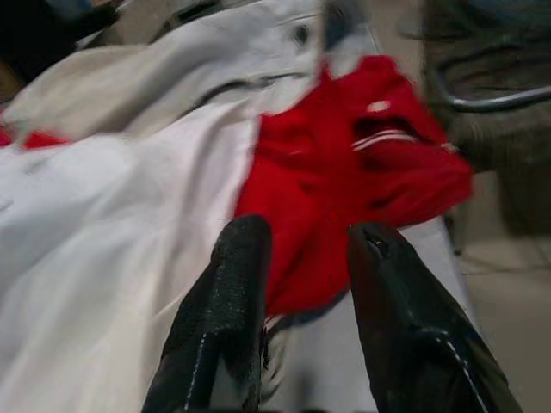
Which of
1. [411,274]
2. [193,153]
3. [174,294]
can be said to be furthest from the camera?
[193,153]

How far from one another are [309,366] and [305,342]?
0.013m

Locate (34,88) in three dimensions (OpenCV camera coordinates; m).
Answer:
(-0.290, -0.145, 0.409)

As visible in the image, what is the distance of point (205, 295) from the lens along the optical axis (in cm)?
6.5

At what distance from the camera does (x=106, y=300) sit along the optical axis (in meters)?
0.146

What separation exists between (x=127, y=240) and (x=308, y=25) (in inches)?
10.33

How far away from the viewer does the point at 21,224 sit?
16.3 cm

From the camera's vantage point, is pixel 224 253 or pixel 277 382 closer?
pixel 224 253

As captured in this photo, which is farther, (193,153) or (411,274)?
(193,153)

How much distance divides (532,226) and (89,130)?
97.7 centimetres

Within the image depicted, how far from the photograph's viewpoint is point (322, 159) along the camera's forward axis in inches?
7.72

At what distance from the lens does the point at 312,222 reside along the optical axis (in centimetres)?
17.9

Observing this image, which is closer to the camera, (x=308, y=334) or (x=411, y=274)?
(x=411, y=274)

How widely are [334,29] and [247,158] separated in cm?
24.1

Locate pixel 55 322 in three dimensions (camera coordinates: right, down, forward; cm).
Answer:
(-9.4, 4.8, 14.6)

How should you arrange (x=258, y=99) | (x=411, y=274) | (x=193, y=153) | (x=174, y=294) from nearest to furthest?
(x=411, y=274) → (x=174, y=294) → (x=193, y=153) → (x=258, y=99)

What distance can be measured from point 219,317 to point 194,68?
297 mm

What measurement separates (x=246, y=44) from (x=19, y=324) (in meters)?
0.284

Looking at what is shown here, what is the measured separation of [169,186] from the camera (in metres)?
0.191

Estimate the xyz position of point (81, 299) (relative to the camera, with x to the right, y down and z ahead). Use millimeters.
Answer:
(-83, 38, 147)

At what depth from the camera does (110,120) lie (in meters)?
0.287

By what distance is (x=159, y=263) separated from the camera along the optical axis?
153mm

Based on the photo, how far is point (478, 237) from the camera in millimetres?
880
